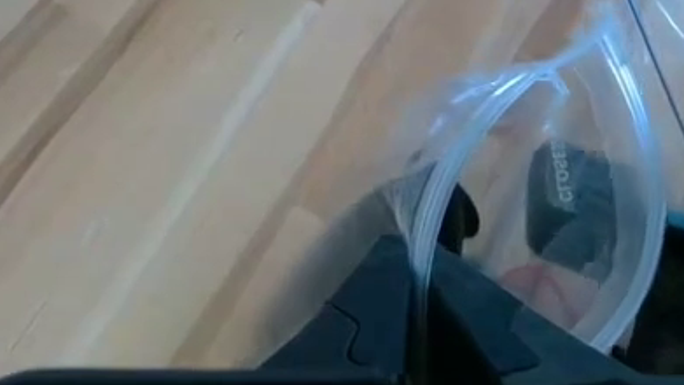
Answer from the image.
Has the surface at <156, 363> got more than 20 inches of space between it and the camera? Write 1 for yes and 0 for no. 0
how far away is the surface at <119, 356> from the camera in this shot Depth: 9.6 inches.
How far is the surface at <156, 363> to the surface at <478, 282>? Estimated: 7.8 inches.
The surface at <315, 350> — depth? 2.5 inches, roughly.
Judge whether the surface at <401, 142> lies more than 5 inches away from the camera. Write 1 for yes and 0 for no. 1
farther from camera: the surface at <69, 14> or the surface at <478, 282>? The surface at <69, 14> is further away.
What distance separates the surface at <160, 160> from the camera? Close to 10.7 inches.
